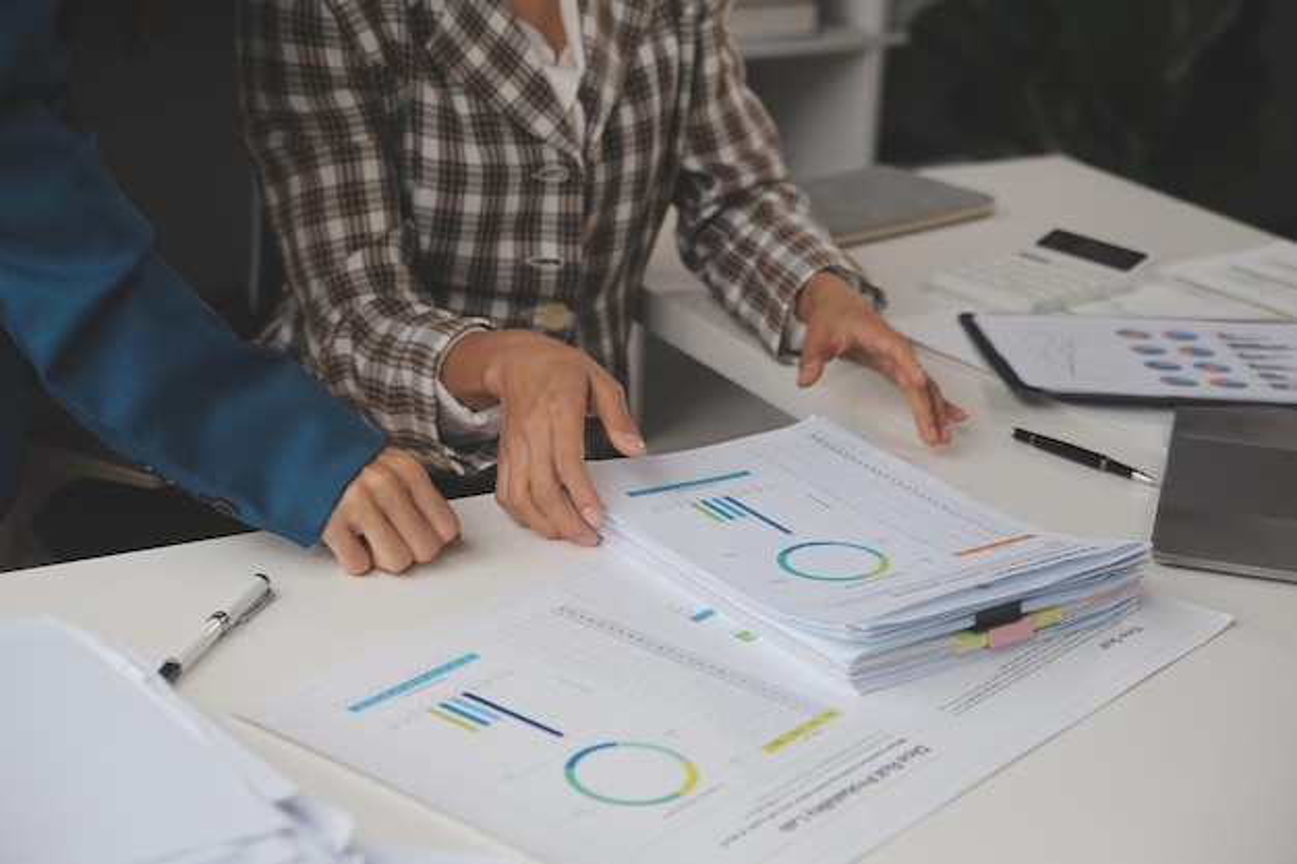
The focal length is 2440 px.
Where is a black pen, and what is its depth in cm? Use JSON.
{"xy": [1082, 456], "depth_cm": 169.2}
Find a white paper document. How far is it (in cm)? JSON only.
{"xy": [856, 550], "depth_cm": 147.8}
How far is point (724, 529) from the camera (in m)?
1.503
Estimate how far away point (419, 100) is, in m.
1.867
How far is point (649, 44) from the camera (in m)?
1.989
